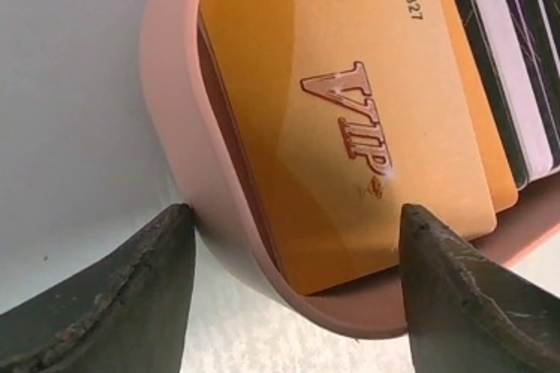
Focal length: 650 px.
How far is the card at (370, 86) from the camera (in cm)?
15.5
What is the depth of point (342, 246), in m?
0.16
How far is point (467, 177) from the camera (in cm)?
15.8
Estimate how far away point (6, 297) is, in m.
0.14
